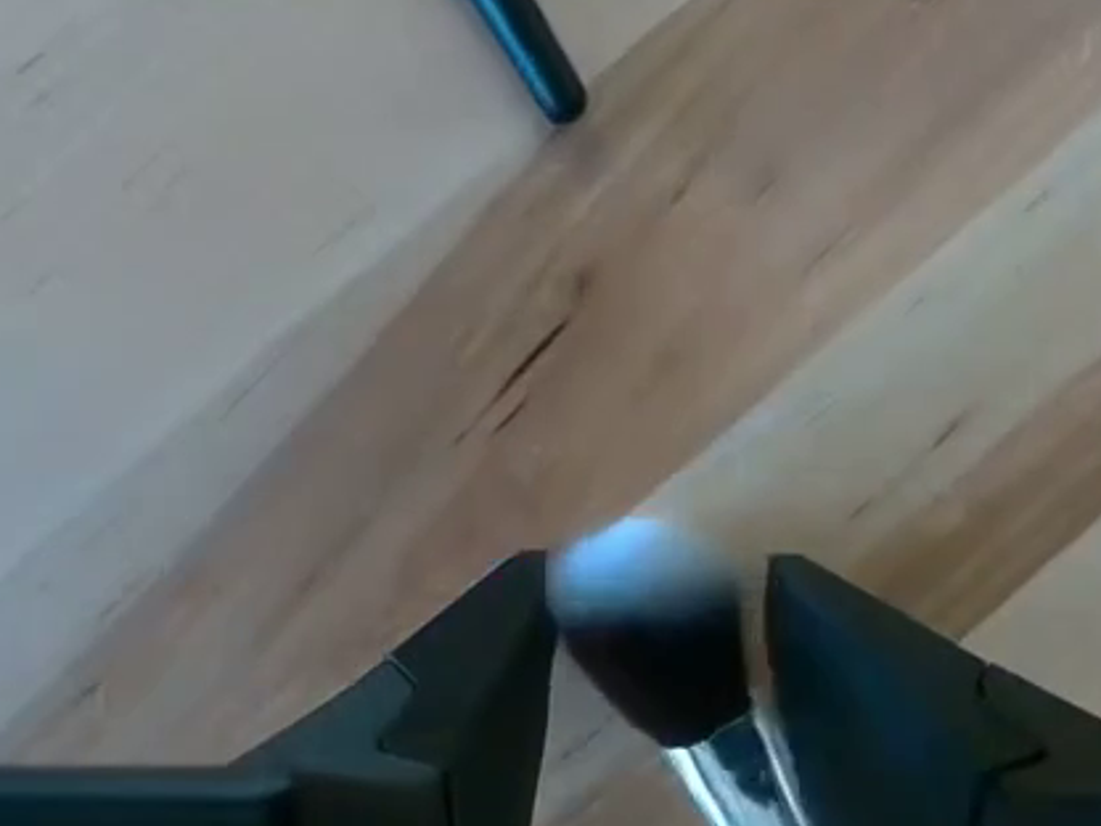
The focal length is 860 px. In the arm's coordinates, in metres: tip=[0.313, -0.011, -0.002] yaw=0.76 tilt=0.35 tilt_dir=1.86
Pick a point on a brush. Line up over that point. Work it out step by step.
Brush: at (649, 626)
Where the gripper would land: (672, 599)
Gap right in the picture ≈ -0.005 m
Gap up in the picture ≈ -0.002 m
Picture right, in the arm's axes = (cos(yaw), sin(yaw)) = (cos(0.76), sin(0.76)) = (0.725, 0.689)
Picture up, in the arm's axes = (-sin(yaw), cos(yaw)) = (-0.689, 0.725)
Move = gap right × picture right + gap up × picture up = -0.005 × (0.725, 0.689) + (-0.002) × (-0.689, 0.725) = (-0.002, -0.005) m
Target = tip + move = (0.313, -0.011) + (-0.002, -0.005) = (0.311, -0.016) m
Length of the move = √((-0.002)² + (-0.005)²) = 0.005 m
Lined up before the move (within 0.02 m)? 0.005 < 0.02, so yes
